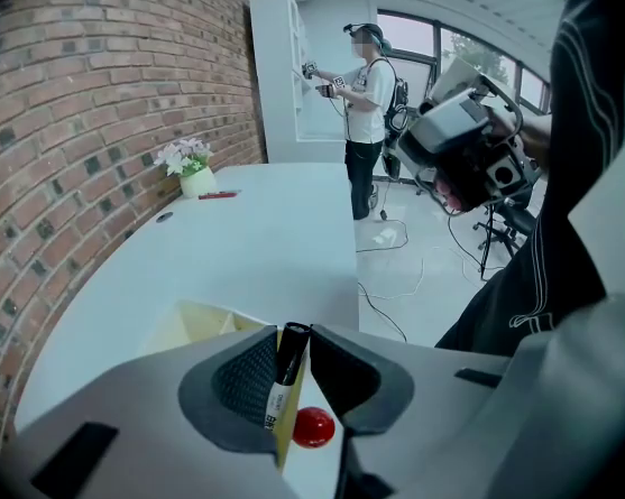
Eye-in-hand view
How far would I have to move to get from the black pen at column 283, row 388 to point column 367, row 135 in a straight line, in m? Digits only.

1.34

What's the depth to the person at column 365, row 91, in m? Digits only.

0.83

How far from the camera would you say the black pen at column 283, row 388 is, in m? Digits only.

0.10

If you stretched a string from the person at column 365, row 91 straight to point column 224, row 285, how long would it be, in m? Digits only.

1.32

Let me know the depth of point column 422, row 138. In m, please. Digits only.

0.08

